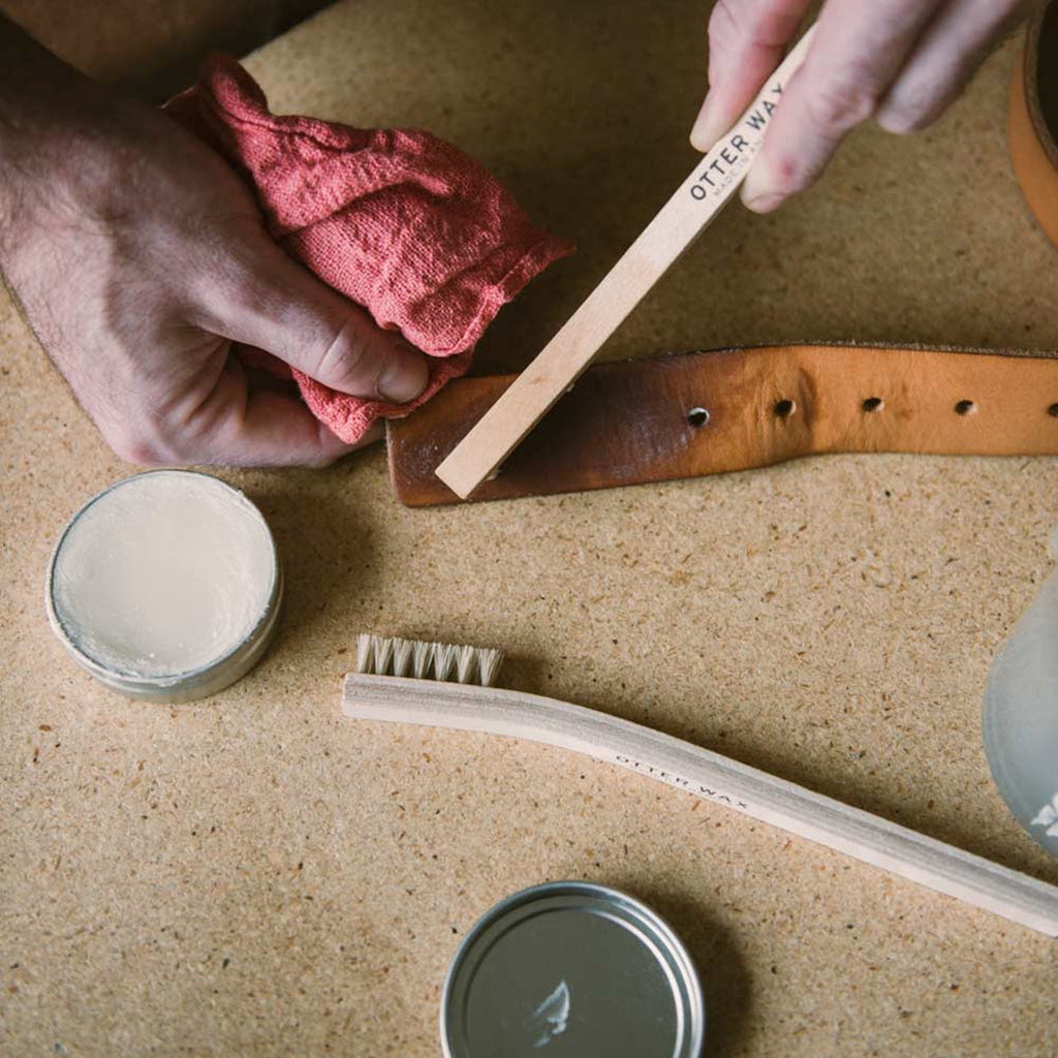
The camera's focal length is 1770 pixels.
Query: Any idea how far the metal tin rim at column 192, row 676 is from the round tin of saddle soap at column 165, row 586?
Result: 31 mm
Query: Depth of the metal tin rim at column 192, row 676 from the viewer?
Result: 495 mm
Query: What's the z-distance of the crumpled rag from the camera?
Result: 501 mm
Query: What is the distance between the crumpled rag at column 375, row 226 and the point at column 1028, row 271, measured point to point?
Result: 218 mm
